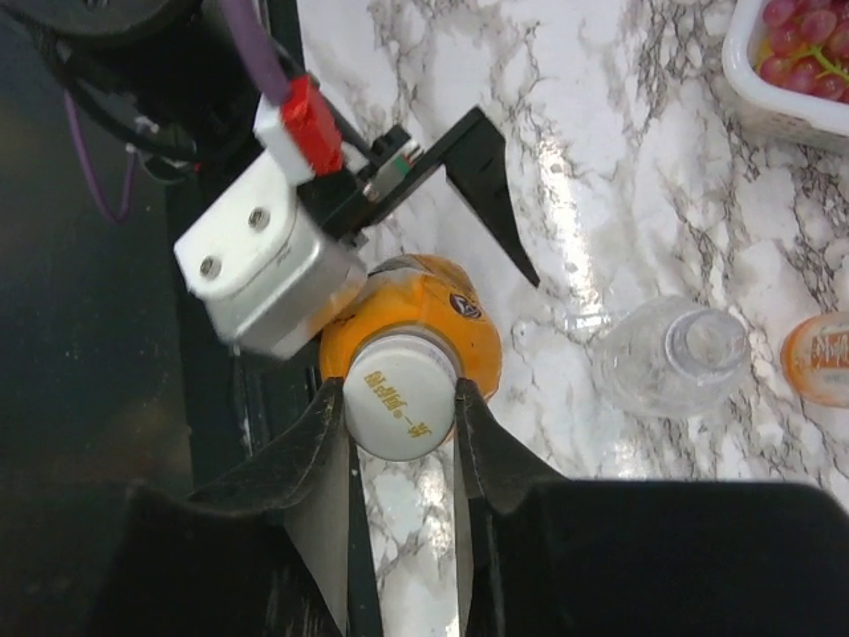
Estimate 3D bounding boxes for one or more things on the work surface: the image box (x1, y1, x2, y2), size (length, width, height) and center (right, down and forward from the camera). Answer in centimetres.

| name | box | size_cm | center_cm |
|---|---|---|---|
| clear plastic bottle | [593, 297, 751, 417] | [5.4, 5.3, 20.7] | [12.7, 2.9, 30.8] |

